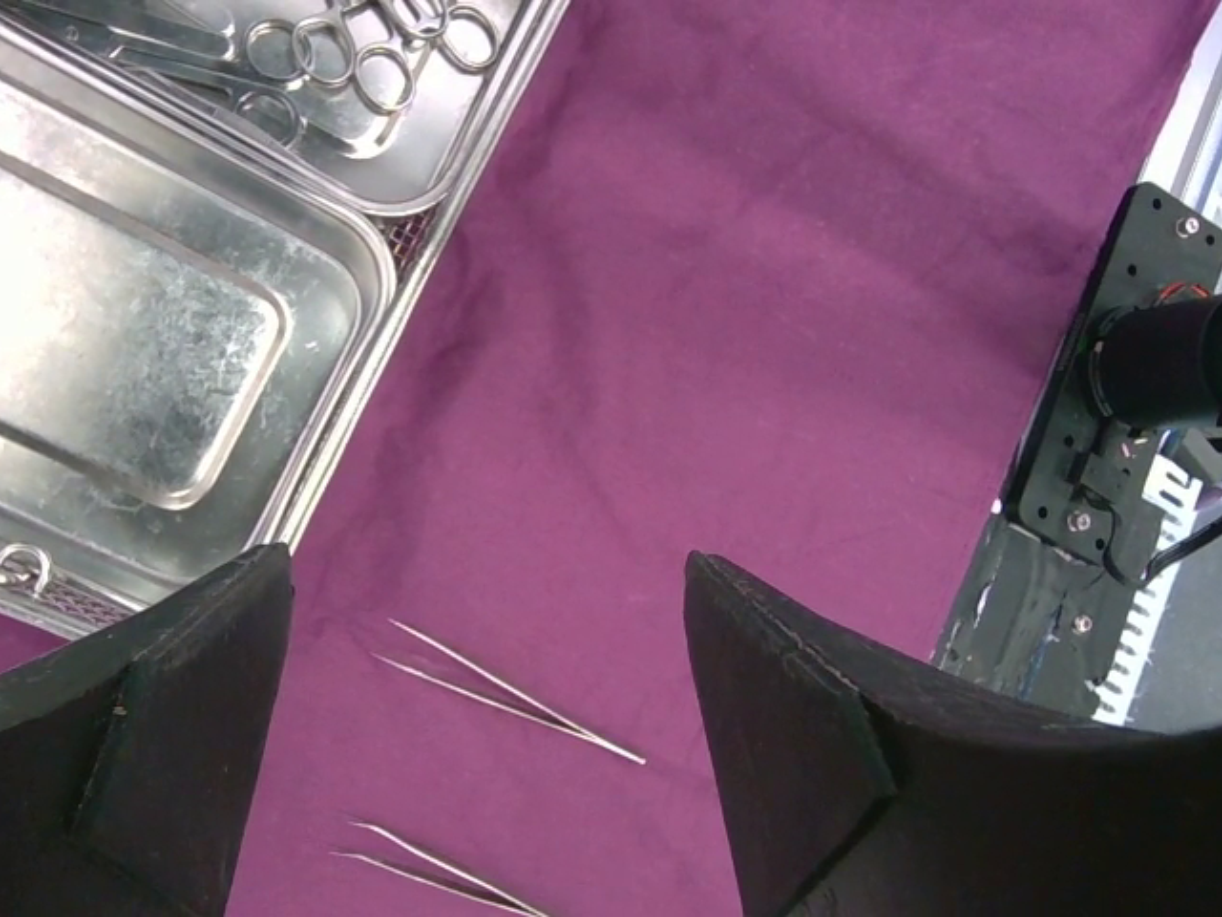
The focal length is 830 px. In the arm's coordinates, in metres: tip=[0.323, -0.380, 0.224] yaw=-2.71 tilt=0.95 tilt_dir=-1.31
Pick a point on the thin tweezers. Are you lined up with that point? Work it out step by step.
Thin tweezers: at (547, 717)
Spot straight below the gripper: (384, 537)
Offset right in the picture ~ 0.071 m
Offset up in the picture ~ -0.080 m
Picture right, in the arm's axes = (cos(yaw), sin(yaw)) = (cos(-2.71), sin(-2.71)) = (-0.908, -0.418)
Picture up, in the arm's axes = (-sin(yaw), cos(yaw)) = (0.418, -0.908)
Move = offset right * picture right + offset up * picture up = 0.071 * (-0.908, -0.418) + (-0.080) * (0.418, -0.908) = (-0.098, 0.043) m
New position = tip + move = (0.323, -0.380) + (-0.098, 0.043) = (0.225, -0.337) m
Distance to move = sqrt((-0.098)**2 + 0.043**2) = 0.107 m
Lined up (within 0.02 m)? 0.107 >= 0.02, so no
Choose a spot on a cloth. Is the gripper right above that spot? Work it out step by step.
Cloth: at (720, 362)
Spot straight below the gripper: (384, 537)
Offset right in the picture ~ 0.154 m
Offset up in the picture ~ 0.079 m
Picture right, in the arm's axes = (cos(yaw), sin(yaw)) = (cos(-2.71), sin(-2.71)) = (-0.908, -0.418)
Picture up, in the arm's axes = (-sin(yaw), cos(yaw)) = (0.418, -0.908)
Move = offset right * picture right + offset up * picture up = 0.154 * (-0.908, -0.418) + 0.079 * (0.418, -0.908) = (-0.107, -0.136) m
New position = tip + move = (0.323, -0.380) + (-0.107, -0.136) = (0.216, -0.516) m
Distance to move = sqrt((-0.107)**2 + (-0.136)**2) = 0.173 m
Lined up (within 0.02 m)? 0.173 >= 0.02, so no
